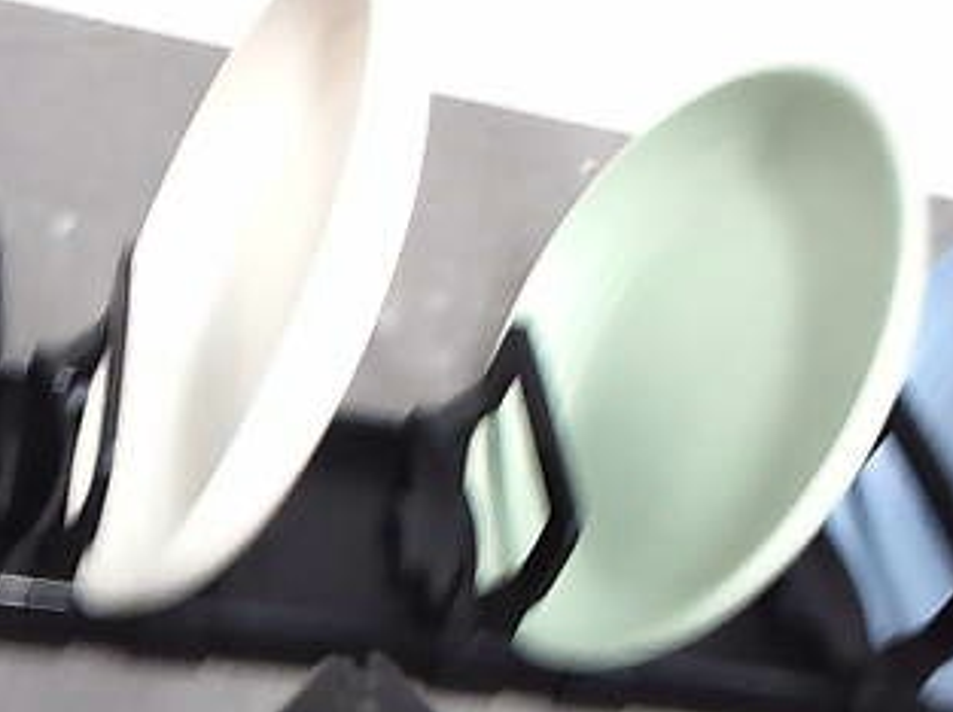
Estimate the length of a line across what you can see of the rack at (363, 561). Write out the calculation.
Actual span ≈ 12.7 cm
Edges: (479, 690), (520, 330)
Span in the image = √((520 - 479)² + (690 - 330)²) = 362 px
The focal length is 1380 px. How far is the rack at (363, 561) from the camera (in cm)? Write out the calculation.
Distance from the camera = focal length · actual span / span in the image = 1380 · 12.7 / 362 = 48.4 cm
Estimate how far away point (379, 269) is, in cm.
31.3
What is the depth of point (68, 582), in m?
0.41
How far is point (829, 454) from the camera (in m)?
0.35
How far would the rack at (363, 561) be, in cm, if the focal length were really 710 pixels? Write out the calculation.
Distance from the camera = focal length · actual span / span in the image = 710 · 12.7 / 362 = 24.9 cm
